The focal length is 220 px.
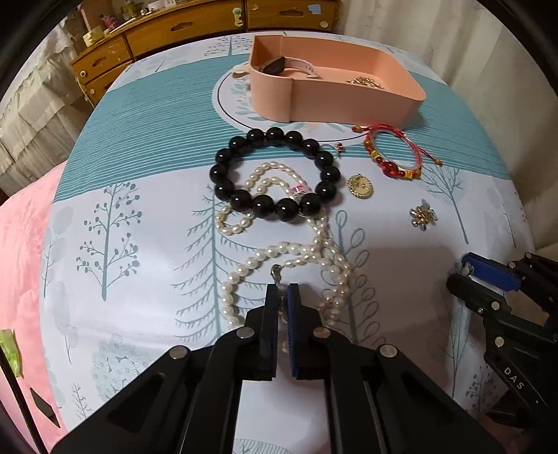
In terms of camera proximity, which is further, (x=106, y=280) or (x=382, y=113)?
(x=382, y=113)

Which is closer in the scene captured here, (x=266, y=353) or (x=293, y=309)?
(x=266, y=353)

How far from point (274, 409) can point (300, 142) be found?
0.19 meters

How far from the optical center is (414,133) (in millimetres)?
179

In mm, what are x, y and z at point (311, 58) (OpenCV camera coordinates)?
(44, -230, 204)

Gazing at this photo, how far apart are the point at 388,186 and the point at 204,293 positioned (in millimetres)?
160

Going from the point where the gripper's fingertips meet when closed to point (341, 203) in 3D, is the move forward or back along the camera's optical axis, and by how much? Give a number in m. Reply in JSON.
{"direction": "forward", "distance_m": 0.019}

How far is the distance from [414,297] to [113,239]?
23.7cm

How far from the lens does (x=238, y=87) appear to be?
0.648 ft

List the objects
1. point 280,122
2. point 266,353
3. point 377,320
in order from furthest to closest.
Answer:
point 280,122 → point 377,320 → point 266,353

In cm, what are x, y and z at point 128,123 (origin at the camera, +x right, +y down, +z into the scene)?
(-18.0, -13.7, 18.6)

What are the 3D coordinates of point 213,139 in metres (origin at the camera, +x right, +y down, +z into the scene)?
(-0.056, -0.086, 0.169)

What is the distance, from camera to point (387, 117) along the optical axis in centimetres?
16.4

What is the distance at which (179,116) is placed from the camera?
0.602 feet

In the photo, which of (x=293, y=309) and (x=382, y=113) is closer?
(x=293, y=309)

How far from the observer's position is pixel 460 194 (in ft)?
0.51

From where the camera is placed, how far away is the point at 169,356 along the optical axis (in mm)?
62

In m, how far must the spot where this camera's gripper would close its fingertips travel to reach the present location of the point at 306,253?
0.03

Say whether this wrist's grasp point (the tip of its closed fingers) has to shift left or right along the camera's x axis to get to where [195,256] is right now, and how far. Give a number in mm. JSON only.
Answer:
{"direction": "left", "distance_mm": 55}

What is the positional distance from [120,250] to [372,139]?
234 mm

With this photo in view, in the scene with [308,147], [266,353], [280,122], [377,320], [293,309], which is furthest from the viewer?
[280,122]

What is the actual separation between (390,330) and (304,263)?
0.07 m

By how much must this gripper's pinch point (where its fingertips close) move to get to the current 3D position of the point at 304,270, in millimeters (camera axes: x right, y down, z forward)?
(17, -13, 3)

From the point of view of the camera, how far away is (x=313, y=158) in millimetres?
161

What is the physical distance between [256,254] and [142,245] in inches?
3.47

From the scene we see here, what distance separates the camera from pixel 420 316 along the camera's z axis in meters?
0.12

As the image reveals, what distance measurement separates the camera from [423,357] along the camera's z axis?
11.2 cm
